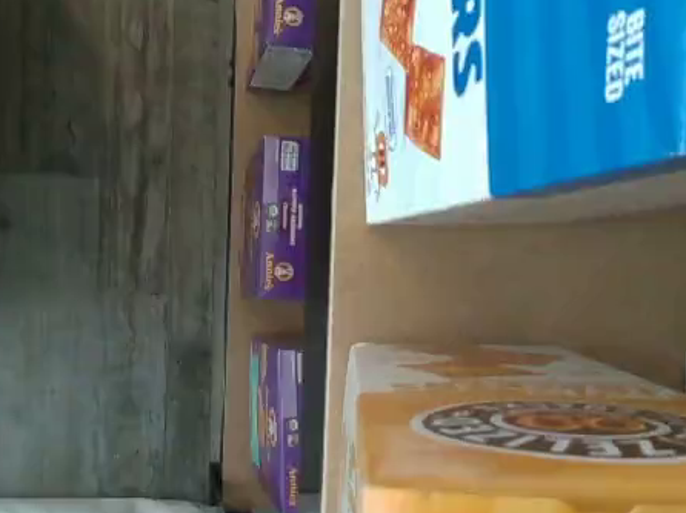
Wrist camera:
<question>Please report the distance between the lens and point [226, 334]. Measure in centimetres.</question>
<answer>97.9 cm.</answer>
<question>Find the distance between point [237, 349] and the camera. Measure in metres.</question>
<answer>0.978 m.</answer>
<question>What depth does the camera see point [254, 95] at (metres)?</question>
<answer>0.979 m.</answer>
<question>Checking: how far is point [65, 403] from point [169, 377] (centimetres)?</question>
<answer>11.1 cm.</answer>
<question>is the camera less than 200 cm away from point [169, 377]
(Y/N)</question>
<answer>Y.</answer>
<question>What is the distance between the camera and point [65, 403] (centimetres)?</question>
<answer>100.8 cm.</answer>
